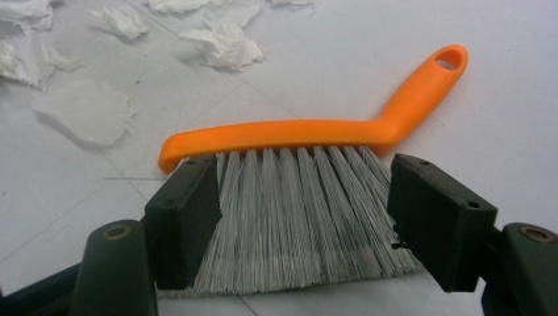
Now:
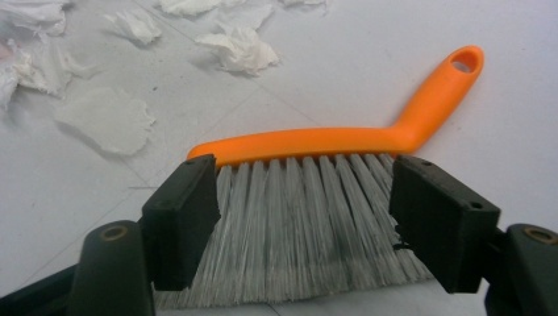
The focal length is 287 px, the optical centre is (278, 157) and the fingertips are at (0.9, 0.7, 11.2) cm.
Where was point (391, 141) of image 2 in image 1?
[372, 134]
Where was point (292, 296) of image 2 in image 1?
[262, 288]
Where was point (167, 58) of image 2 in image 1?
[152, 53]
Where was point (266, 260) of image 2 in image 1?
[237, 250]
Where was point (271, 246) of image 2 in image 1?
[243, 236]
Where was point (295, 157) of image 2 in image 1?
[272, 148]
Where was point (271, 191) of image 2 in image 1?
[246, 181]
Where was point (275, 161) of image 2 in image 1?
[252, 151]
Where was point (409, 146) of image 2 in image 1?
[391, 140]
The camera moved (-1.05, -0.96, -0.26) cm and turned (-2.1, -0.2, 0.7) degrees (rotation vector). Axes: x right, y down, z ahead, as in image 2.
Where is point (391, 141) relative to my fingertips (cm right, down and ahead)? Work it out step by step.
Match in image 1: (372, 134)
Lens distortion: small
Corrected for the turn = (372, 134) rotated by (2.1, 0.2, -0.7) degrees = (373, 122)
Shift in y = 122 − 141 = -19 px
Pixels from centre = 122 − 157 = -35 px
Depth = (focal length × move down − pixels from centre × move ahead) / shift = (287 × (-0.96) − (-35) × (-0.26)) / (-19) = (-275.52 − 9.1) / (-19) = -284.62 / (-19) = 15.0 cm
Right of the camera = (x − centre x) × depth / focal length = (391 − 278) × 15.0 / 287 = 5.9 cm
Down from the camera = (y − centre y) × depth / focal length = (141 − 157) × 15.0 / 287 = -0.8 cm
Offset = (right, down, depth) − fingertips = (5.9, -0.8, 15.0) − (0.9, 0.7, 11.2) = (5.0, -1.5, 3.8) cm
Between the fingers? no
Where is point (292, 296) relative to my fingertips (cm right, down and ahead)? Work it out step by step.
Match in image 1: (262, 288)
Lens distortion: small
Corrected for the turn = (262, 288) rotated by (2.1, 0.2, -0.7) degrees = (265, 276)
Shift in x = 265 − 292 = -27 px
Pixels from centre = 265 − 278 = -13 px
Depth = (focal length × move right − pixels from centre × move ahead) / shift = (287 × (-1.05) − (-13) × (-0.26)) / (-27) = (-301.35 − 3.38) / (-27) = -304.73 / (-27) = 11.3 cm
Right of the camera = (x − centre x) × depth / focal length = (292 − 278) × 11.3 / 287 = 0.6 cm
Down from the camera = (y − centre y) × depth / focal length = (296 − 157) × 11.3 / 287 = 5.5 cm
Offset = (right, down, depth) − fingertips = (0.6, 5.5, 11.3) − (0.9, 0.7, 11.2) = (-0.3, 4.8, 0.1) cm
Between the fingers? no
